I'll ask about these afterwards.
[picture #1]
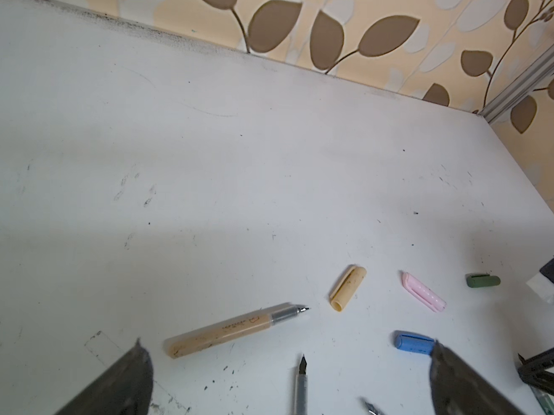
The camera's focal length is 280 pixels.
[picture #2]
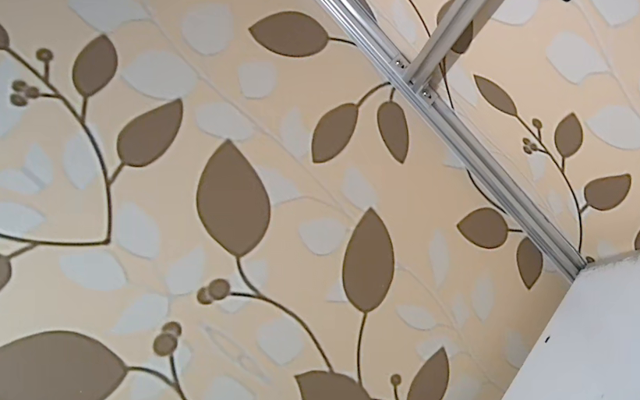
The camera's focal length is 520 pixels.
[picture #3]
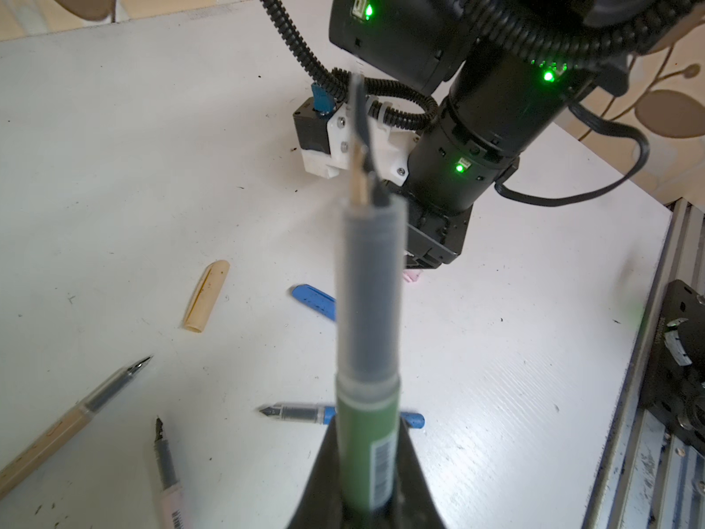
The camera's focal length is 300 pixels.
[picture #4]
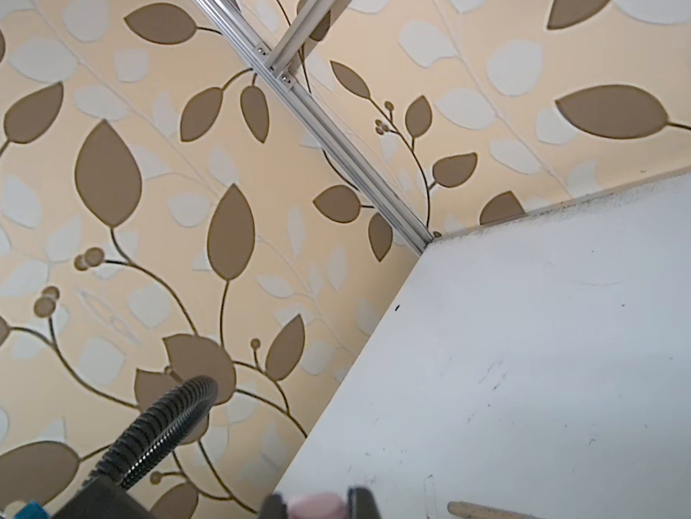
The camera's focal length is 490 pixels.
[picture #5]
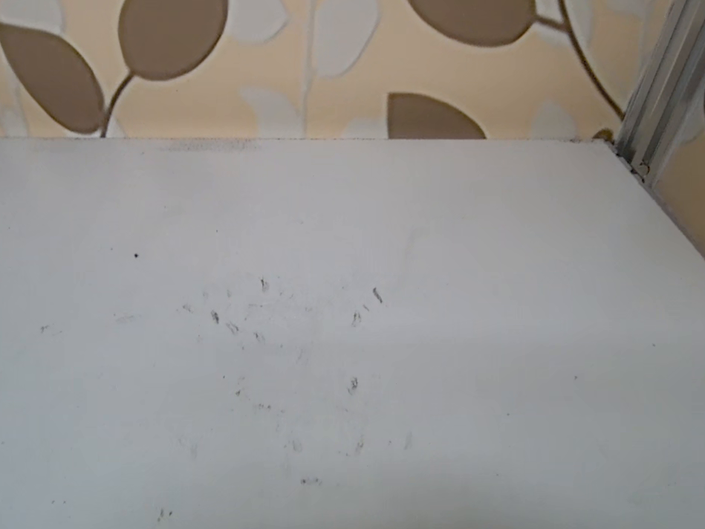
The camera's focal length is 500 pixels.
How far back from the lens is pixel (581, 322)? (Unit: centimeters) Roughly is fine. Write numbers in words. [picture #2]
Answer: Sixty-eight centimetres.
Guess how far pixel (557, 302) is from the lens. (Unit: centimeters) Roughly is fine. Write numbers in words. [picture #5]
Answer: Thirty-one centimetres.
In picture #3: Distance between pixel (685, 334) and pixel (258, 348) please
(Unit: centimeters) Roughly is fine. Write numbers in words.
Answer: Forty-four centimetres.
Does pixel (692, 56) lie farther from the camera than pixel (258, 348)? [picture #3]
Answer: Yes.
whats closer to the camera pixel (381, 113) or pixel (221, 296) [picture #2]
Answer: Pixel (221, 296).
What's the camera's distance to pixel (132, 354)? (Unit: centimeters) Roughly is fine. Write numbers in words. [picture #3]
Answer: Twenty-two centimetres.
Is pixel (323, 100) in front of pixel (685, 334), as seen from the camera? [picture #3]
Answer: Yes.
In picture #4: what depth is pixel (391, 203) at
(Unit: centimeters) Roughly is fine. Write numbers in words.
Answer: Ninety-four centimetres.
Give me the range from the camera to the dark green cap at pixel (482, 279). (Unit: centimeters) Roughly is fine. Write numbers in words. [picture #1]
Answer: Thirty-seven centimetres.
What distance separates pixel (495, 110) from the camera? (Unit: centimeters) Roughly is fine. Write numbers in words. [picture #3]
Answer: Fifteen centimetres.
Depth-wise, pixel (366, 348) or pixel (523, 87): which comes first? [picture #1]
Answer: Pixel (366, 348).
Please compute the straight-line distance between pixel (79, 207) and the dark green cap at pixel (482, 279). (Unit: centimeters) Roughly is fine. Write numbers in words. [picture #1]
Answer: Forty-eight centimetres.
